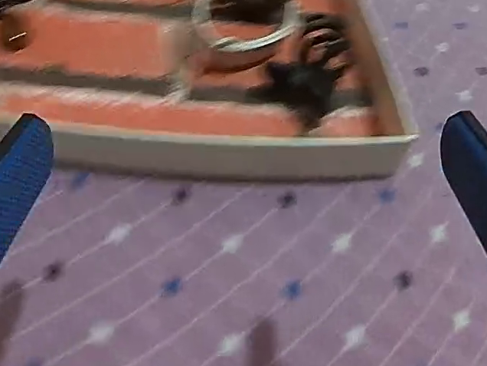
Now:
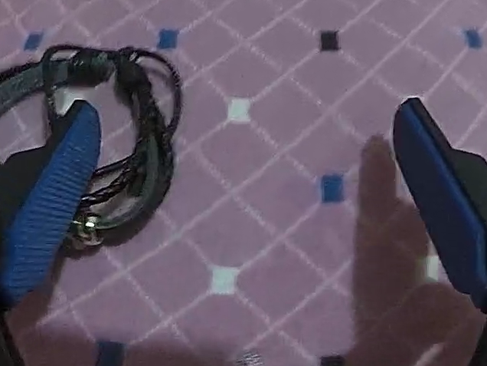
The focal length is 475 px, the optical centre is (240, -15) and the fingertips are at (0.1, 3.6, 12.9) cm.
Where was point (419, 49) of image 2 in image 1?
[120, 292]
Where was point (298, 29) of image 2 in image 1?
[32, 261]
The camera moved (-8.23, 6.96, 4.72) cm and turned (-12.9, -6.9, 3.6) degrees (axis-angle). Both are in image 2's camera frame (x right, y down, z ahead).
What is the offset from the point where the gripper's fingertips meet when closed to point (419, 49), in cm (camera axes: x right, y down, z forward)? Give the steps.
Match in image 1: (120, 292)
Lens distortion: too large to triangulate
Depth by eye ≈ 15.2 cm
Right of the camera ≈ 6.1 cm
Down from the camera ≈ 2.2 cm
From the fingertips = (right, down, depth) − fingertips = (6.1, 2.2, 15.2) − (0.1, 3.6, 12.9) = (6.0, -1.4, 2.3) cm
Is that point where the fingertips would close? no
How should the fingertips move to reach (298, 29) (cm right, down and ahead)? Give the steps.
Match in image 1: (32, 261)
Lens distortion: too large to triangulate
Depth by eye ≈ 15.9 cm
Right of the camera = (x − centre x) × depth ÷ focal length = (298 − 240) × 15.9 ÷ 475 = 1.9 cm
Down from the camera = (y − centre y) × depth ÷ focal length = (29 − (-15)) × 15.9 ÷ 475 = 1.5 cm
From the fingertips = (right, down, depth) − fingertips = (1.9, 1.5, 15.9) − (0.1, 3.6, 12.9) = (1.8, -2.1, 3.0) cm
Is that point where the fingertips would close? no
